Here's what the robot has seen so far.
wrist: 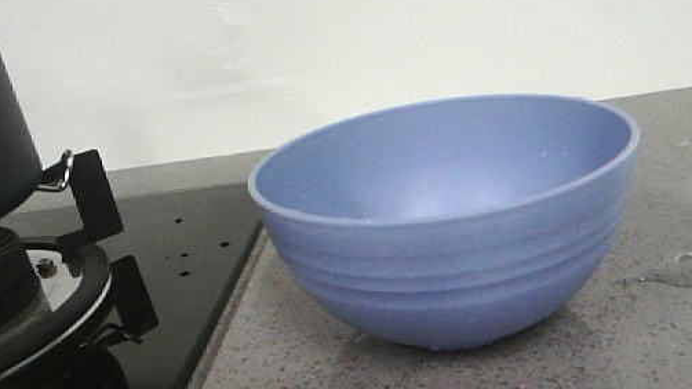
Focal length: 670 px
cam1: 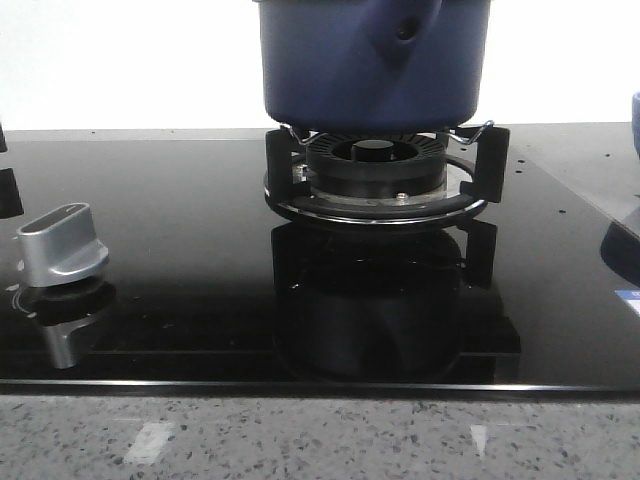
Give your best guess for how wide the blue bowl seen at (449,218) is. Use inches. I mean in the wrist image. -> 4.8
